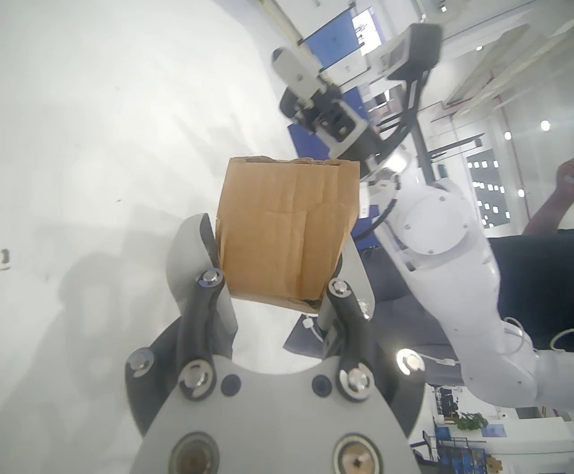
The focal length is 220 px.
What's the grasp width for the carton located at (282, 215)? approx. 69 mm
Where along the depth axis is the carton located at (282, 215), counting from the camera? approx. 113 mm
